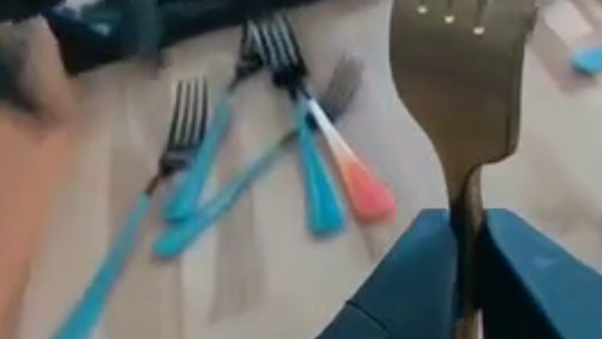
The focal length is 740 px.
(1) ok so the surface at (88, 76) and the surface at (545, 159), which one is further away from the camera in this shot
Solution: The surface at (88, 76).
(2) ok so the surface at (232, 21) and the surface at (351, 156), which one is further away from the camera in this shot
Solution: The surface at (232, 21).
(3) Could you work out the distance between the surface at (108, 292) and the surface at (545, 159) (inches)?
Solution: 9.7 inches.
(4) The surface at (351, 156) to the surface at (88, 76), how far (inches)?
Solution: 10.0 inches.
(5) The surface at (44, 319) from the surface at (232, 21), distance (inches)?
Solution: 10.6 inches.
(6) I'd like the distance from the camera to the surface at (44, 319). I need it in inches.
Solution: 16.5 inches.
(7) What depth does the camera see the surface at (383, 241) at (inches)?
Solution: 15.4 inches.
